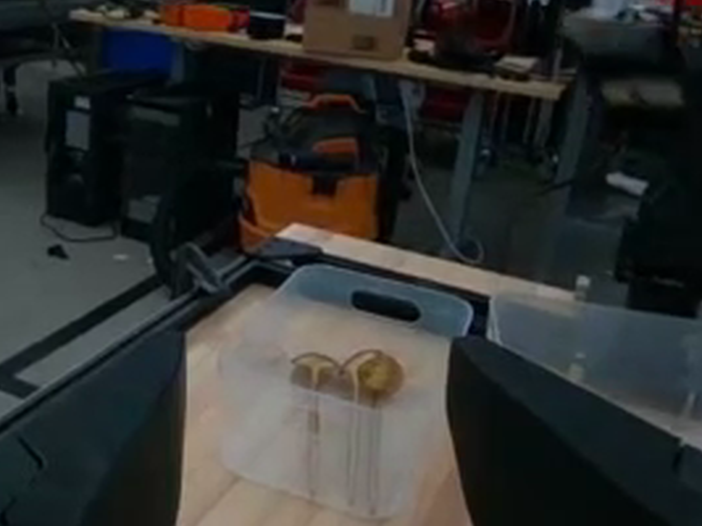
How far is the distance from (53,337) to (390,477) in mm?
1983

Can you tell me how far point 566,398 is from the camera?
0.292 feet

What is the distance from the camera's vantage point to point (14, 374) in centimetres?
213.3

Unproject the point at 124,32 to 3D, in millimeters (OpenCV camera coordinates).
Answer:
(-942, -958, 3431)

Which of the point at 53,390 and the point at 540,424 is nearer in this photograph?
the point at 540,424

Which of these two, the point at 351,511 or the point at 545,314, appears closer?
the point at 351,511

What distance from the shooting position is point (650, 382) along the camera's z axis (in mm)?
718

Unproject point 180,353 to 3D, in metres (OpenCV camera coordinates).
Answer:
(-0.020, 0.010, 0.098)

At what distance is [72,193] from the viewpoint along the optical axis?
315.5cm

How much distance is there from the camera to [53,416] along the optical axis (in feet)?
0.253

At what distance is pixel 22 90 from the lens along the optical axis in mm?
4737

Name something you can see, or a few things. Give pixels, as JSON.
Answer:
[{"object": "clear container", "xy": [314, 443]}]

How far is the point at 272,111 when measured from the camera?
10.894 feet

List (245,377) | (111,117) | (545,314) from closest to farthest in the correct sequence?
(245,377)
(545,314)
(111,117)

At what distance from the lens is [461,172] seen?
3.166m

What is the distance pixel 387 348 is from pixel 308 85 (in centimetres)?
287.3

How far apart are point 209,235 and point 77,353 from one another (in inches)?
35.66

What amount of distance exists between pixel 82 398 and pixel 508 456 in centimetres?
4.3
